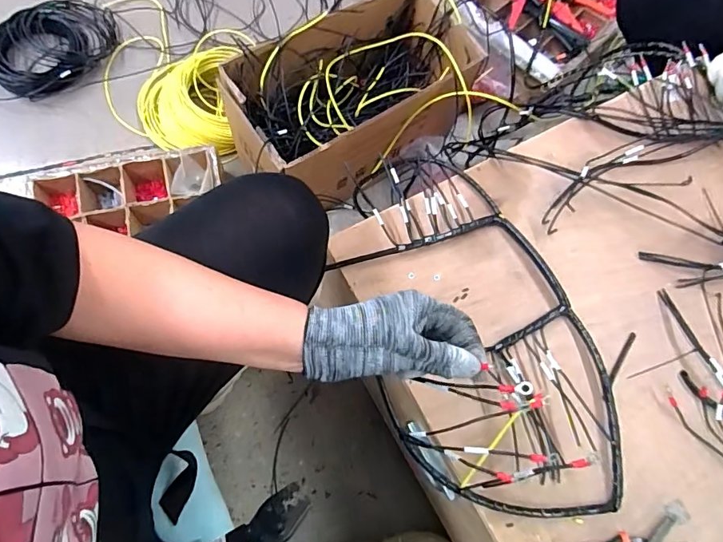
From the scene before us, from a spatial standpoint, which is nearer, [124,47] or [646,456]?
[646,456]

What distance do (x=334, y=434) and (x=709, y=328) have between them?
0.55 m

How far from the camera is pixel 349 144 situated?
2.414 feet

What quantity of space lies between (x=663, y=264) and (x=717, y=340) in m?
0.11

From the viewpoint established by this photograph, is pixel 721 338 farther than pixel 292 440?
No

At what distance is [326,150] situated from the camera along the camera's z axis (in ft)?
2.31

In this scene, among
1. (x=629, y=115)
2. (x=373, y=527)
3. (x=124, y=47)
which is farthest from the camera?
(x=124, y=47)

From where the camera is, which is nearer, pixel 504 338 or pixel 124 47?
pixel 504 338

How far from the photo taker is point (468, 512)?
59.1 cm

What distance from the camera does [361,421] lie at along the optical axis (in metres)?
0.80

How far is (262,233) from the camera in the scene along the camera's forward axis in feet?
1.29

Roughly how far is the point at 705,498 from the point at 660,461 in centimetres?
5.7

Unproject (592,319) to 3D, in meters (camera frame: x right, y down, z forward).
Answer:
(0.283, 0.061, 0.601)

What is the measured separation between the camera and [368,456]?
0.79 m

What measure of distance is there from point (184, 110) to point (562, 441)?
823 millimetres

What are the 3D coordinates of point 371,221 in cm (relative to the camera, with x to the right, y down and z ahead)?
(1.0, -6.4, 60.7)

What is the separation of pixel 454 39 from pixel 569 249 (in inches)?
16.64

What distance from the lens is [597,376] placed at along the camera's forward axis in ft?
1.90

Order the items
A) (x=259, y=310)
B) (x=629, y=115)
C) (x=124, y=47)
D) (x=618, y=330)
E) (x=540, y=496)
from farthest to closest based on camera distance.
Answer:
(x=124, y=47) > (x=629, y=115) > (x=618, y=330) > (x=540, y=496) > (x=259, y=310)

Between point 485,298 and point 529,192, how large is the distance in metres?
0.16

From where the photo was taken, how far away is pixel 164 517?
489 mm

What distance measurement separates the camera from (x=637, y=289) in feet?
2.04

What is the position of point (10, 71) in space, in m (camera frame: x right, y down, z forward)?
(-0.706, -0.402, 0.886)
